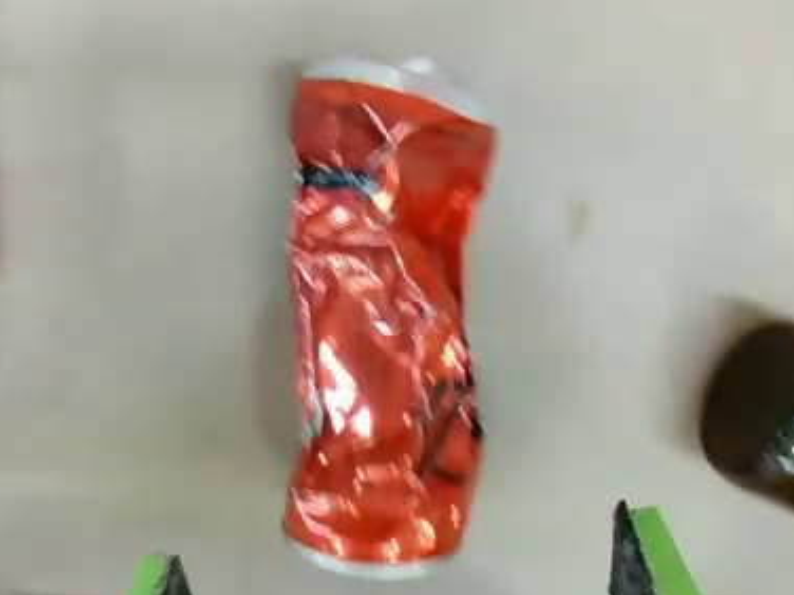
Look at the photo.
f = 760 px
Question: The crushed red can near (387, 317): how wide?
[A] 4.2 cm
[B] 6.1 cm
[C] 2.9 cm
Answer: A

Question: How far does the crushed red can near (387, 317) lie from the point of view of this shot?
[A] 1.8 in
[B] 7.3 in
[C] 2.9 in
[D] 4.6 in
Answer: B

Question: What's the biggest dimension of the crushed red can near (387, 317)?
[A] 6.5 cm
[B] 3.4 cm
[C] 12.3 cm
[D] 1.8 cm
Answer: C

